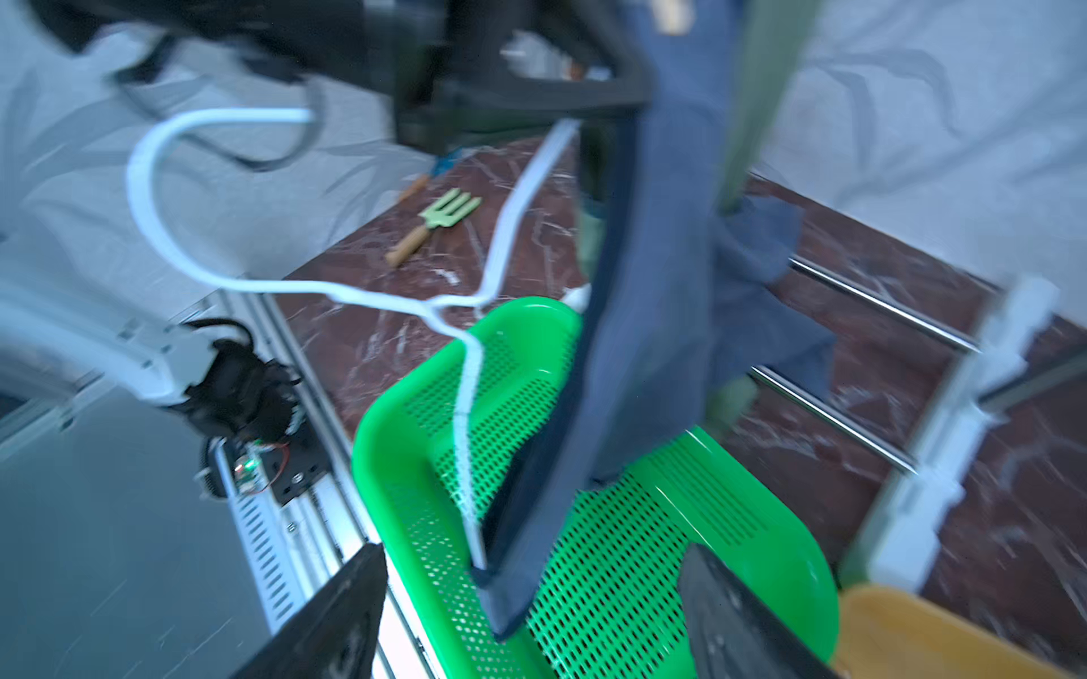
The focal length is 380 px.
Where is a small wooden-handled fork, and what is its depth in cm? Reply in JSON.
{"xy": [450, 208], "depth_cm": 66.4}
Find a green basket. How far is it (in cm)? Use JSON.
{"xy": [606, 618], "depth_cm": 35.1}
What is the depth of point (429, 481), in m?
0.434
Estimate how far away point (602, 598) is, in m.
0.359
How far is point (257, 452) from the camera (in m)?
0.478
